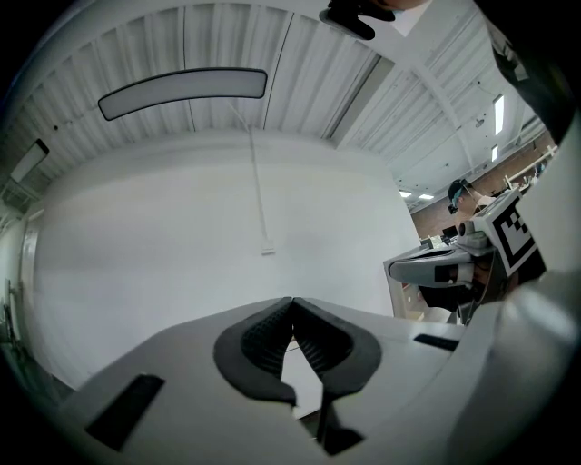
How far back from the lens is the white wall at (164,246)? It's 57.1 cm away.
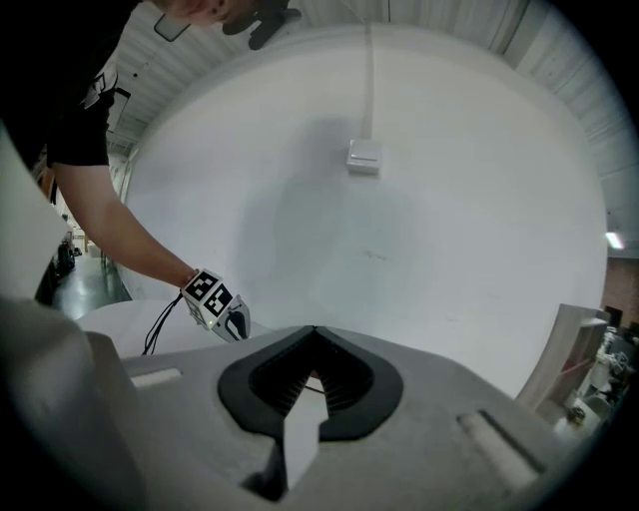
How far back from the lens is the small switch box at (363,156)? It's 33.7 cm away.
